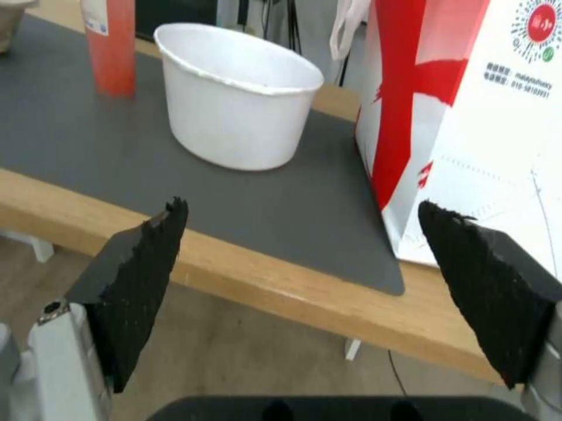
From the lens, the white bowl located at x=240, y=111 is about 0.318 metres away.
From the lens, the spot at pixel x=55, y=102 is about 0.364 metres away.
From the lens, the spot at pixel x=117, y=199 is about 0.284 metres away.
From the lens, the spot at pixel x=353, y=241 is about 0.331 metres away.
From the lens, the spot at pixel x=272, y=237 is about 0.303 metres away.
